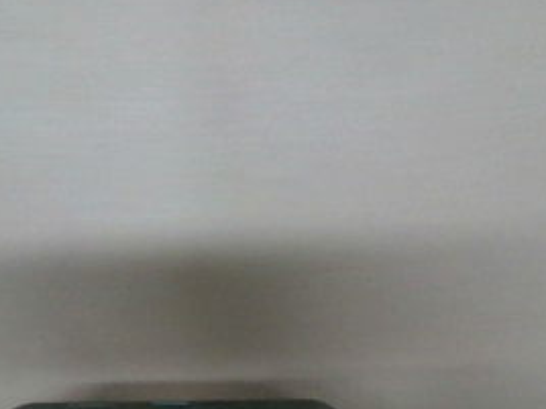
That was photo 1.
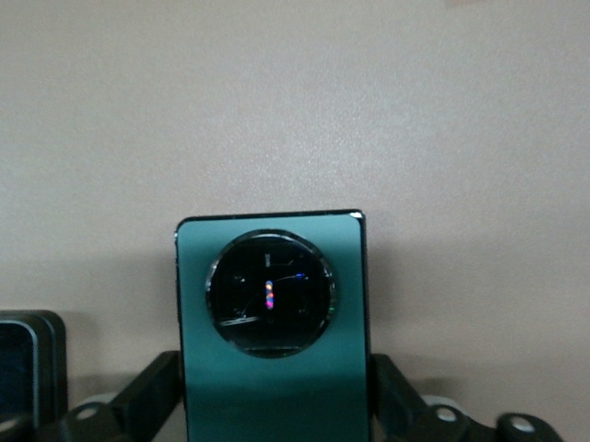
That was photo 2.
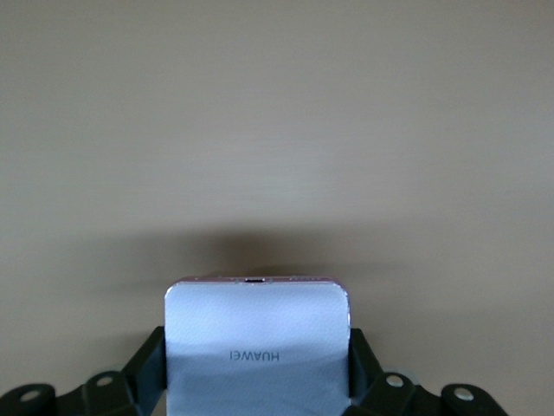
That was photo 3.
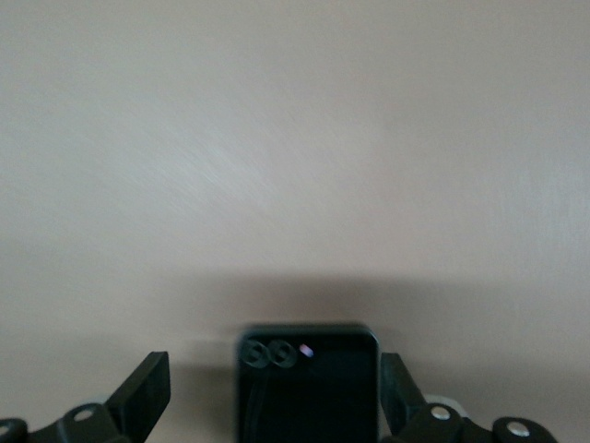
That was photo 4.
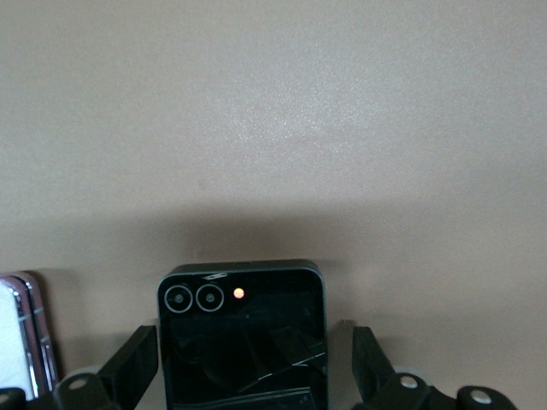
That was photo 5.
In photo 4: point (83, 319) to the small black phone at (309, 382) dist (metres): 0.122
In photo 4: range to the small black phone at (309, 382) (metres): 0.172
